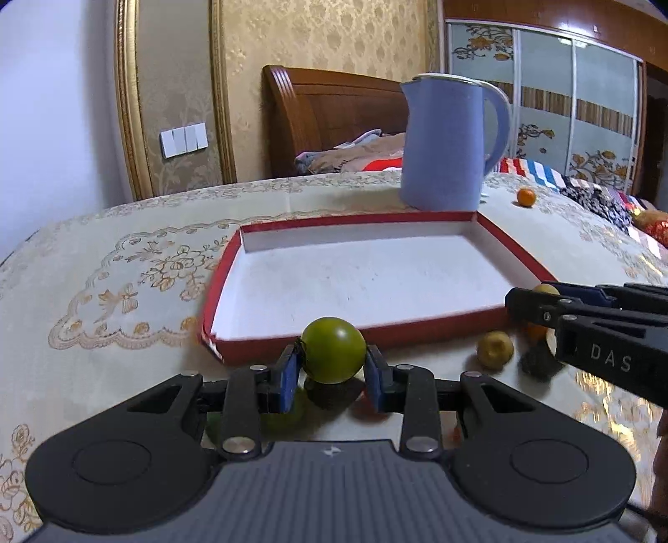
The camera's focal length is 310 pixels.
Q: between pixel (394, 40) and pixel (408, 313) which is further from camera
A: pixel (394, 40)
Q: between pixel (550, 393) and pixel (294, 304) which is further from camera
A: pixel (294, 304)
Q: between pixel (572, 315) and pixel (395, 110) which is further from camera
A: pixel (395, 110)
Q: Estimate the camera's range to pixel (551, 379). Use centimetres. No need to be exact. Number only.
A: 20
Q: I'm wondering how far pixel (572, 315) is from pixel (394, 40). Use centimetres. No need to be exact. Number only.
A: 247
